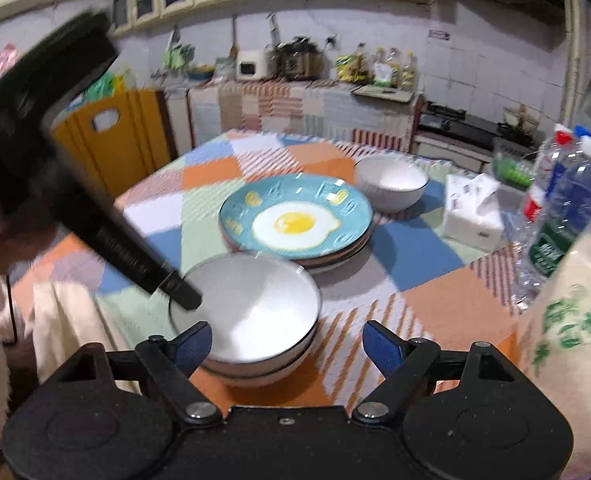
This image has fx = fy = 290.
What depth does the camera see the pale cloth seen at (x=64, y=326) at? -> 21.6 cm.
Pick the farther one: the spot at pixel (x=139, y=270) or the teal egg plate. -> The teal egg plate.
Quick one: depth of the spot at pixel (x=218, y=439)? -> 4.6 cm.
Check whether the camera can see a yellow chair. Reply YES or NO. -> YES.
